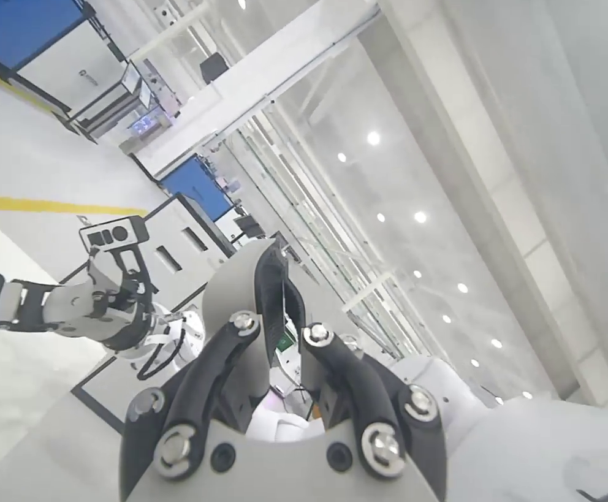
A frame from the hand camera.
Question: For this photo, is the spot at pixel [340, 262] or the spot at pixel [78, 325] closer to the camera? Format: JSON
Answer: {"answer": "spot at pixel [78, 325]"}

Question: Give me the direct distance from the spot at pixel [40, 153] to the spot at pixel [485, 361]. Answer in metres. Format: JSON
Answer: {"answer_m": 6.25}

Question: Camera-wise, the spot at pixel [298, 152] or the spot at pixel [513, 112], which is closer? Format: JSON
Answer: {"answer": "spot at pixel [513, 112]"}

